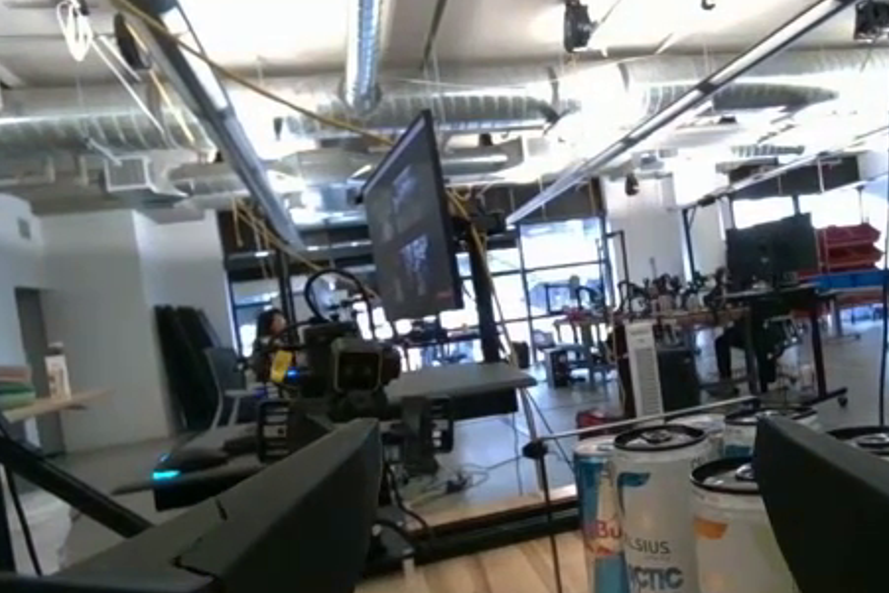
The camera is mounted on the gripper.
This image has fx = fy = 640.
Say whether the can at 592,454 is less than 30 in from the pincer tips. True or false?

True

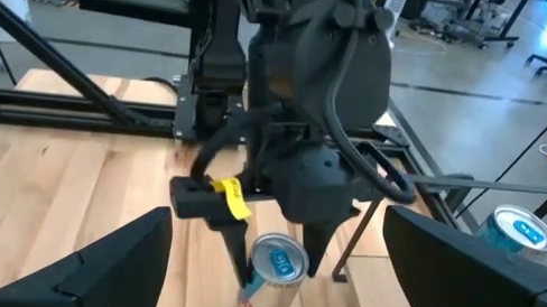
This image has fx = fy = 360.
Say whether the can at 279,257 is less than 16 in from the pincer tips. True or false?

True

